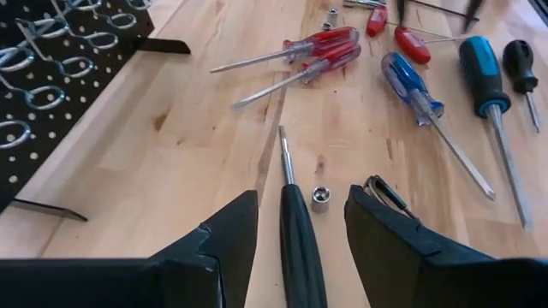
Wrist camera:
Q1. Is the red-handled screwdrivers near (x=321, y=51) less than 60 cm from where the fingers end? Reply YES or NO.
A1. YES

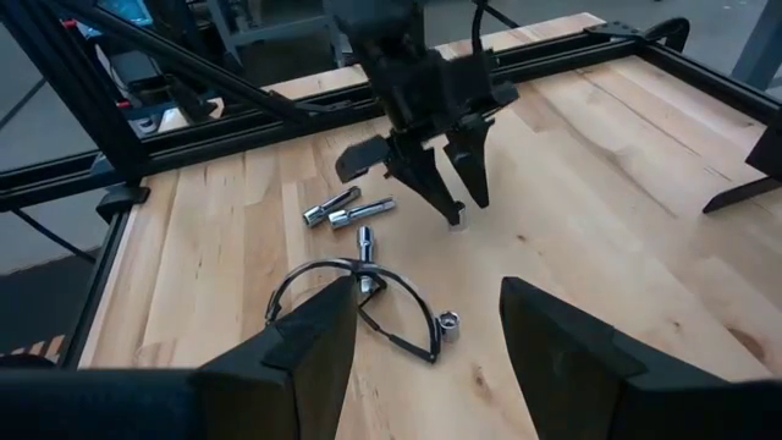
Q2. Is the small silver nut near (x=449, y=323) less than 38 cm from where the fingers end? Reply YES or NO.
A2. YES

